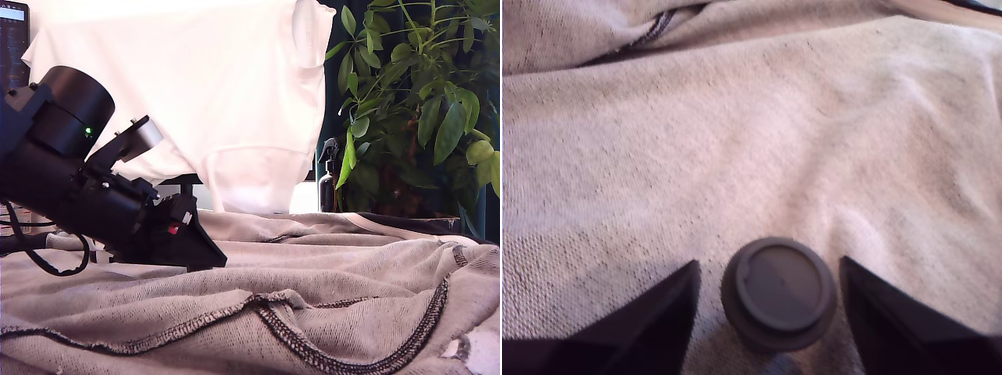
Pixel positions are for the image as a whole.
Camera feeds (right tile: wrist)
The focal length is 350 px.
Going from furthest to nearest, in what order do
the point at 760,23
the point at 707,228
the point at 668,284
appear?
the point at 760,23, the point at 707,228, the point at 668,284

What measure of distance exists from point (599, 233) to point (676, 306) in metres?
0.06

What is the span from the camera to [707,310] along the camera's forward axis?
0.14m

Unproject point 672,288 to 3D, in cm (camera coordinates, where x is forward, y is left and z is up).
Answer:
(10.6, 2.5, -3.1)

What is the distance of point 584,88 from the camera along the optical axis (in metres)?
0.20

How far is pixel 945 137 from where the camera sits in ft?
0.68

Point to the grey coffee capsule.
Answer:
[779, 291]

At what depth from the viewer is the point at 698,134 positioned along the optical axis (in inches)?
7.83

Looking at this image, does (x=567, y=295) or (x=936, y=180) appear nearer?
(x=567, y=295)

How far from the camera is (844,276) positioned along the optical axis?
0.12 m

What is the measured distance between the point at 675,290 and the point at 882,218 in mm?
106

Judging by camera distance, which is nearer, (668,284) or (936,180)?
(668,284)

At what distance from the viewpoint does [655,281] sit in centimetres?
13.9

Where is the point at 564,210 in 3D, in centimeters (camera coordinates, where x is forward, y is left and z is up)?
(15.6, 8.3, -1.1)

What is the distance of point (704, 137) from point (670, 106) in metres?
0.03

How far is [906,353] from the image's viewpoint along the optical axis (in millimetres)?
83

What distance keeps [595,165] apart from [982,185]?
0.662 feet

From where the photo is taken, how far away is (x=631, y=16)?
225mm
